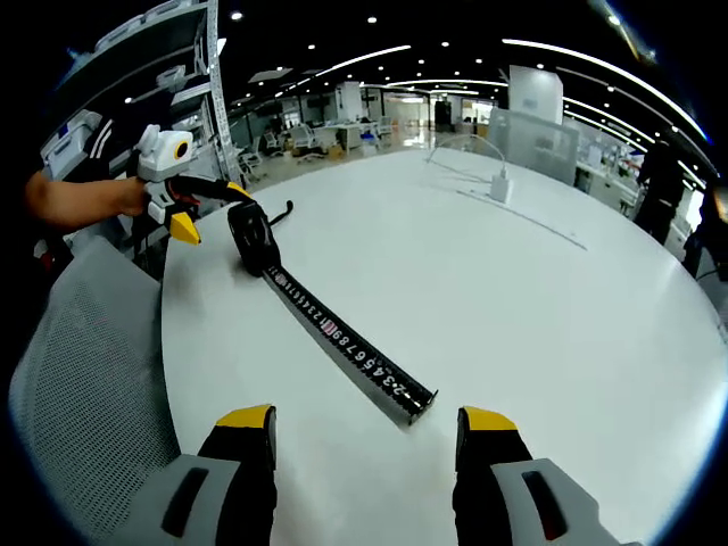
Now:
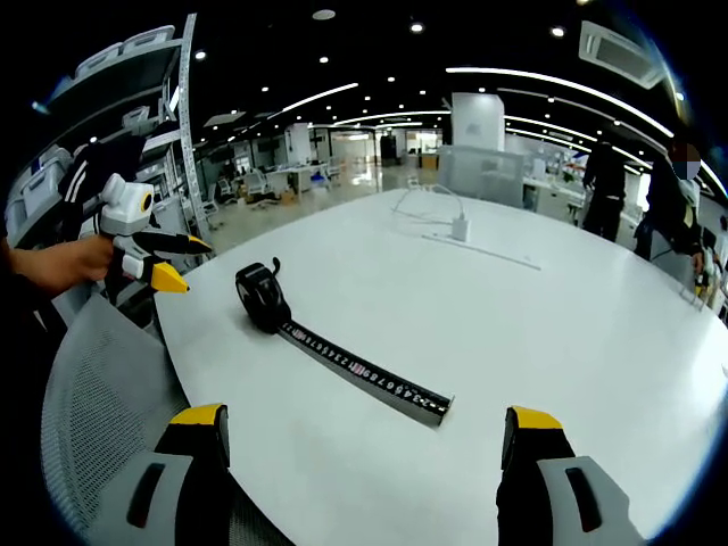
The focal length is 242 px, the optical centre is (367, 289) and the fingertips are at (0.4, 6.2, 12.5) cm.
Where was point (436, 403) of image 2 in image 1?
[412, 394]
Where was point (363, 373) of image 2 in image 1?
[333, 334]
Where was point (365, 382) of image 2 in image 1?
[332, 346]
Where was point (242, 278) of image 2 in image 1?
[232, 214]
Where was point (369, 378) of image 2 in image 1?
[338, 341]
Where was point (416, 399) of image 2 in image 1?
[388, 382]
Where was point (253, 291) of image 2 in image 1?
[239, 229]
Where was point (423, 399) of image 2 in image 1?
[397, 385]
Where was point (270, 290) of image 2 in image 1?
[253, 227]
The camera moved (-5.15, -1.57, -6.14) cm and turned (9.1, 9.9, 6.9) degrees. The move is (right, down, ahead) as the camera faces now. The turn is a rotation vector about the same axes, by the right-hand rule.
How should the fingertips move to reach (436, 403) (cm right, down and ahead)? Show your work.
Same point in image 1: (412, 394)
Lens distortion: too large to triangulate
Depth by eye ~ 20.5 cm
Right of the camera ~ 6.6 cm
Down from the camera ~ 10.9 cm
From the fingertips = (right, down, depth) - fingertips = (6.6, 10.9, 20.5) - (0.4, 6.2, 12.5) = (6.2, 4.7, 8.0) cm
Between the fingers? no
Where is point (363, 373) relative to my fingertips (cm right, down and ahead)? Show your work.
Same point in image 1: (333, 334)
Lens distortion: small
Corrected for the turn = (333, 334) rotated by (-9.1, -9.9, -6.9) degrees = (295, 385)
Disparity in x = 295 - 363 = -68 px
Pixels from centre = 295 - 367 = -72 px
Depth = (focal length * move right - pixels from centre * move ahead) / disparity = (242 * (-5.15) - (-72) * (-6.14)) / (-68) = (-1246.3 - 442.08) / (-68) = -1688.38 / (-68) = 24.8 cm
Right of the camera ~ -0.4 cm
Down from the camera ~ 9.1 cm
From the fingertips = (right, down, depth) - fingertips = (-0.4, 9.1, 24.8) - (0.4, 6.2, 12.5) = (-0.8, 2.9, 12.3) cm
Between the fingers? no
